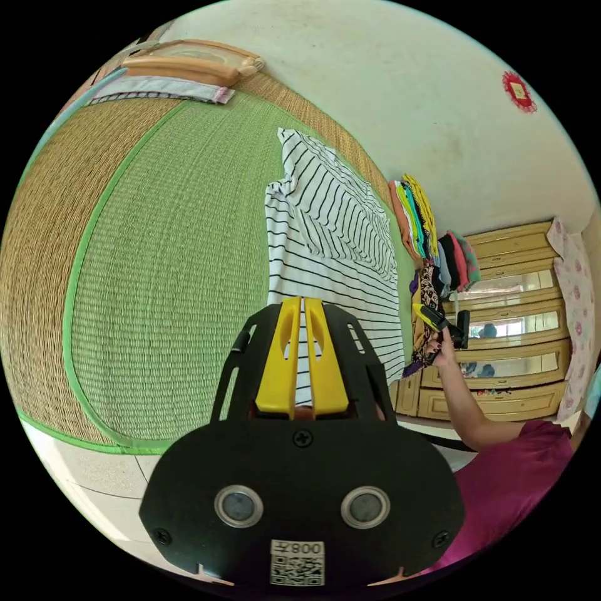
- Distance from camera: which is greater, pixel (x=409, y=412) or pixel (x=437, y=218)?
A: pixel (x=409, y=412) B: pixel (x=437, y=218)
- A
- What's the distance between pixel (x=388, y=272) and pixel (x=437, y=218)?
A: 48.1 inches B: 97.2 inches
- A
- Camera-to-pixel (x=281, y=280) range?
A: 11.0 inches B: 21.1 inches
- A
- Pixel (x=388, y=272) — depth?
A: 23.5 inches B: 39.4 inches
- A
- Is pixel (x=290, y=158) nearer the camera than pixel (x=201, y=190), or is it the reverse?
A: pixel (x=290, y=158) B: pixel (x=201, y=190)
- B
